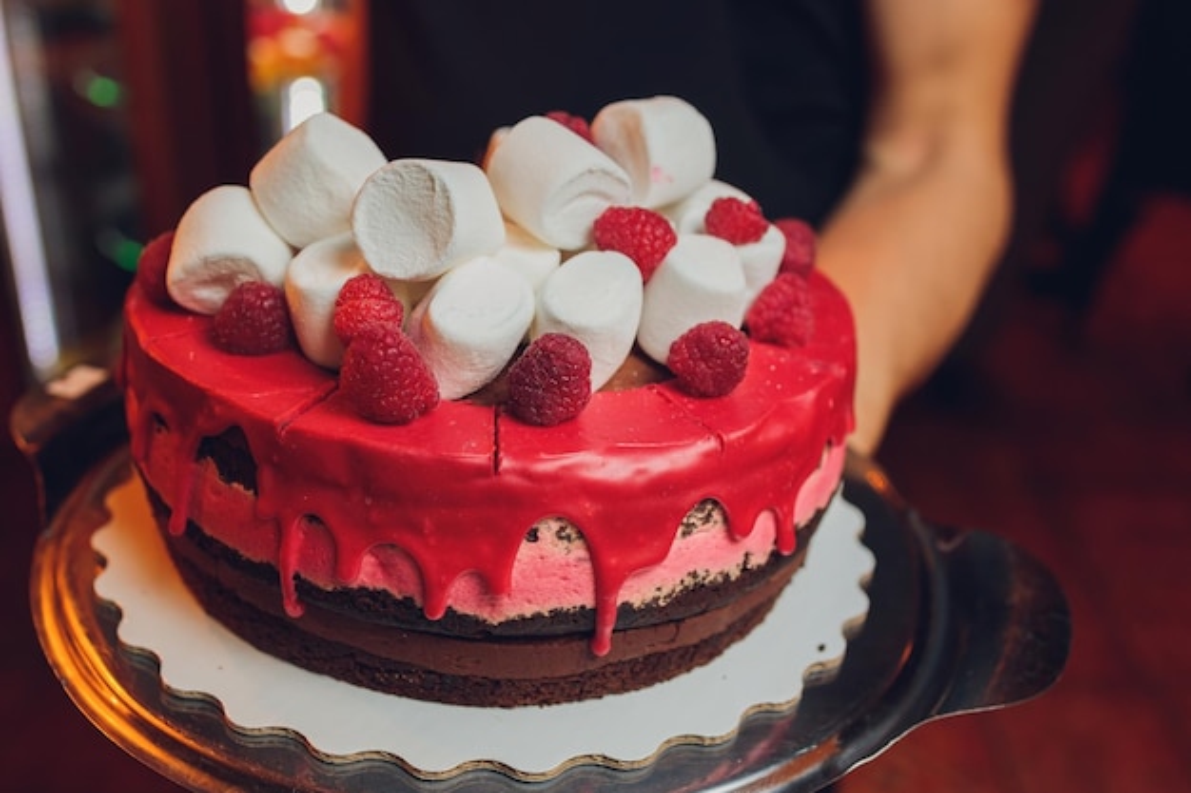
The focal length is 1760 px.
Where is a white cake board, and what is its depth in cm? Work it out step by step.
Pixel: (480, 729)
Edges: (120, 638), (839, 660)
Apparent span = sqrt((839 - 120)**2 + (660 - 638)**2) = 719 px
Physical span ~ 19.7 cm
Distance from the camera = focal length * physical span / apparent span = 1760 * 19.7 / 719 = 48.2 cm
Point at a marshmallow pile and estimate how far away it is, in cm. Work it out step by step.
Pixel: (480, 240)
Edges: (177, 240), (782, 240)
Apparent span = 782 - 177 = 605 px
Physical span ~ 16.4 cm
Distance from the camera = focal length * physical span / apparent span = 1760 * 16.4 / 605 = 47.7 cm
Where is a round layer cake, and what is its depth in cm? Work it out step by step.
Pixel: (480, 502)
Edges: (143, 480), (817, 520)
Apparent span = sqrt((817 - 143)**2 + (520 - 480)**2) = 675 px
Physical span ~ 17.7 cm
Distance from the camera = focal length * physical span / apparent span = 1760 * 17.7 / 675 = 46.2 cm
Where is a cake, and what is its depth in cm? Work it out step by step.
Pixel: (497, 411)
Edges: (126, 406), (845, 406)
Apparent span = 845 - 126 = 719 px
Physical span ~ 19.1 cm
Distance from the camera = focal length * physical span / apparent span = 1760 * 19.1 / 719 = 46.8 cm
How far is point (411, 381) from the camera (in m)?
0.435
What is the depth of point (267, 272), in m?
0.479
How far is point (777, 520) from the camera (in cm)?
48.4
